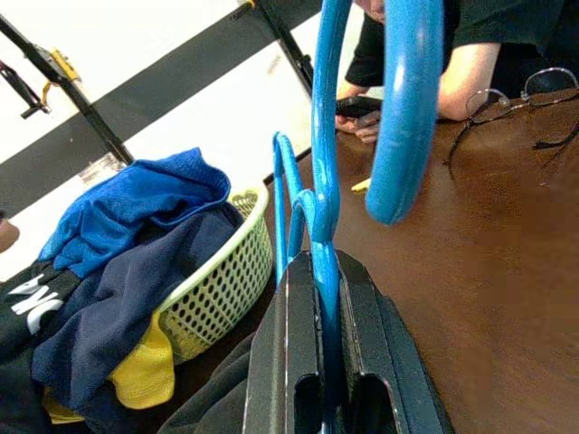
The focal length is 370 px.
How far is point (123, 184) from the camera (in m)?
0.355
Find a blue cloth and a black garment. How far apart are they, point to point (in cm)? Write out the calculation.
Blue cloth: pixel (161, 192), depth ≈ 36.6 cm
Black garment: pixel (536, 32), depth ≈ 47.1 cm
Offset in the image plane ≈ 49.0 cm
Depth offset = 47.1 − 36.6 = 10.5 cm
Distance = √(offset in the image plane² + depth offset²) = √(49.0² + 10.5²) = 50.1 cm
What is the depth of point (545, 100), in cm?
40.8
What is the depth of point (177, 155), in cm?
38.6
